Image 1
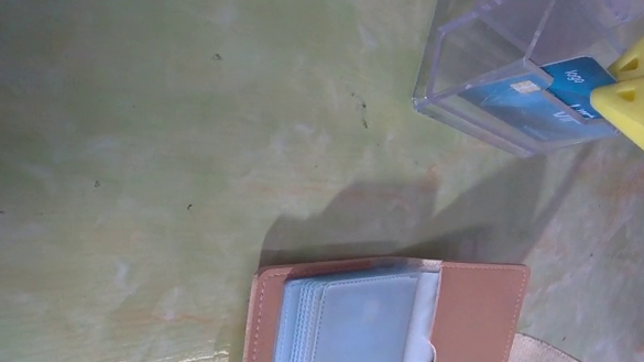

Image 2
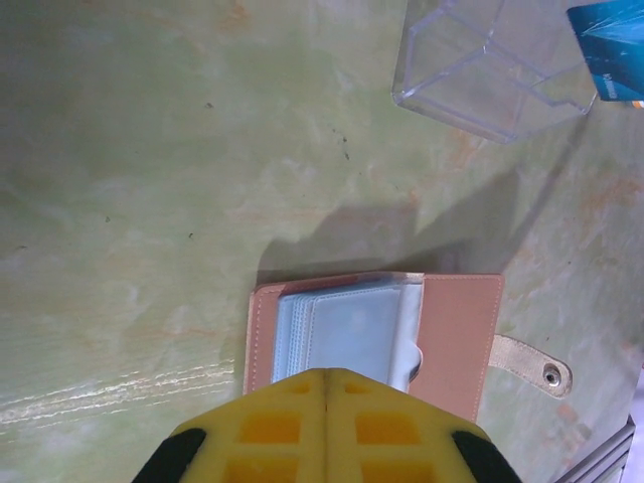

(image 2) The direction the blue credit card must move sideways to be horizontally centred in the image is left.
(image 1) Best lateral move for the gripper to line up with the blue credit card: right.
